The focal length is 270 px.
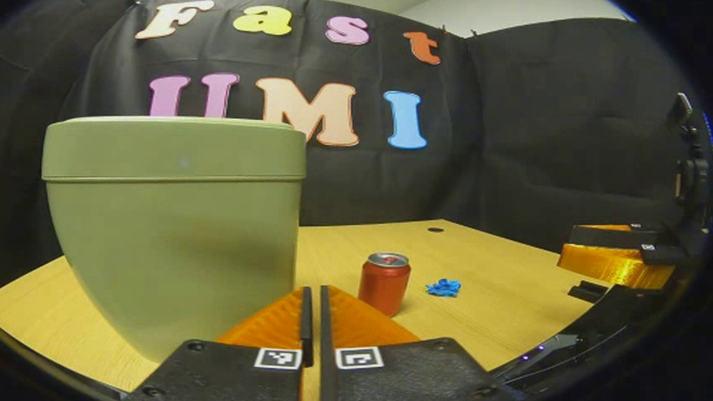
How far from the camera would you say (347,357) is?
73 mm

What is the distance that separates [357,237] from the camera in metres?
0.834

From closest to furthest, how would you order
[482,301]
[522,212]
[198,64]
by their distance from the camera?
[482,301] → [198,64] → [522,212]

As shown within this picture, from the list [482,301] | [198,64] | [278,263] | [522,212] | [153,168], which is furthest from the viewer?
[522,212]

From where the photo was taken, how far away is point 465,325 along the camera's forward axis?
34.1 cm

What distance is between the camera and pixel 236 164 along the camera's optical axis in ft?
0.557

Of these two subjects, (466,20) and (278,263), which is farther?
(466,20)

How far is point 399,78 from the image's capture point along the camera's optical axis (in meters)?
0.984

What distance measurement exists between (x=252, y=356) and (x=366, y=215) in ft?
3.119

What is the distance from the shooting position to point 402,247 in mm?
741

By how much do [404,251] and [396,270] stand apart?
33.5 centimetres

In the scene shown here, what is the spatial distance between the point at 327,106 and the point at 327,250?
0.585m

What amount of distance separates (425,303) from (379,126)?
0.768 meters

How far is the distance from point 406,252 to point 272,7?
1.202 metres

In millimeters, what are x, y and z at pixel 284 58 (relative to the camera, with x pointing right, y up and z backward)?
(-254, 608, -828)

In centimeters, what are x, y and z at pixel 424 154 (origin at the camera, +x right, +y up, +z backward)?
(28.0, 20.6, -103.0)

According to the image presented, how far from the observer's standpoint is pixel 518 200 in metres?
0.902

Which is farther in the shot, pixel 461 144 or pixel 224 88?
pixel 461 144

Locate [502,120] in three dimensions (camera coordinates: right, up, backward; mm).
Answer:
(638, 368, -948)

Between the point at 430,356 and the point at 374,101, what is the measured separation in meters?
1.022

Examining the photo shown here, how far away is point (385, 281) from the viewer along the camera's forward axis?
15.05 inches

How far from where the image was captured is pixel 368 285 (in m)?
0.392

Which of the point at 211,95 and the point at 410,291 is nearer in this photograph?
the point at 410,291
